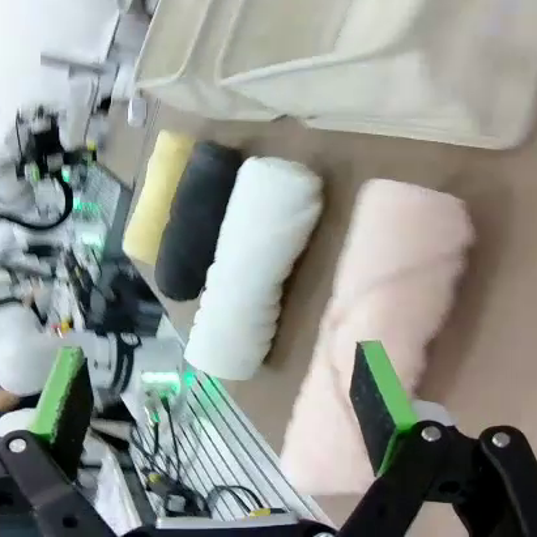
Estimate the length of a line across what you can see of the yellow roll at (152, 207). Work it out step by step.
Actual size ≈ 21.5 cm
Opposite edges: (136, 258), (177, 133)
Size in pixels = √((177 - 136)² + (258 - 133)²) = 132 px
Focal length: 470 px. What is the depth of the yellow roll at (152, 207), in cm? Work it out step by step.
Distance = focal length · actual size / size in pixels = 470 · 21.5 / 132 = 76.6 cm
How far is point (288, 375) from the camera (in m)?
0.440
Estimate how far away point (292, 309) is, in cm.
46.1
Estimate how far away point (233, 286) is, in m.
0.426
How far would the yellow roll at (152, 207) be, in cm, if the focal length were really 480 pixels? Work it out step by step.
Distance = focal length · actual size / size in pixels = 480 · 21.5 / 132 = 78.2 cm
